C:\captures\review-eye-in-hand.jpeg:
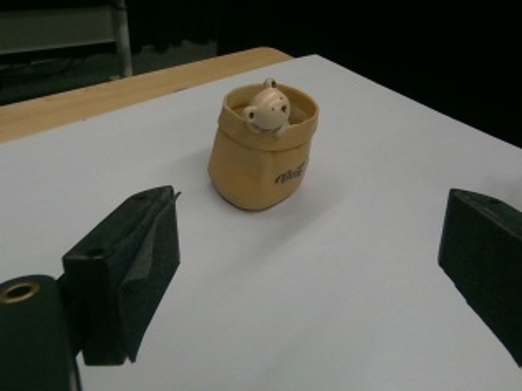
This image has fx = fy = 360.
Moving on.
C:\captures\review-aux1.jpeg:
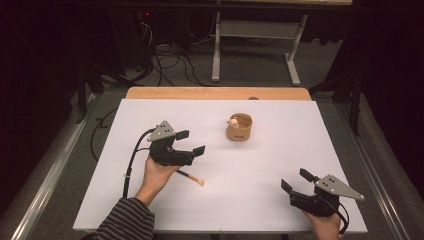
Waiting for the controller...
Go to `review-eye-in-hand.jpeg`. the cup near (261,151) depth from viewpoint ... 259 millimeters.
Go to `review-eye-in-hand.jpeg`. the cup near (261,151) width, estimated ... 76 millimeters.
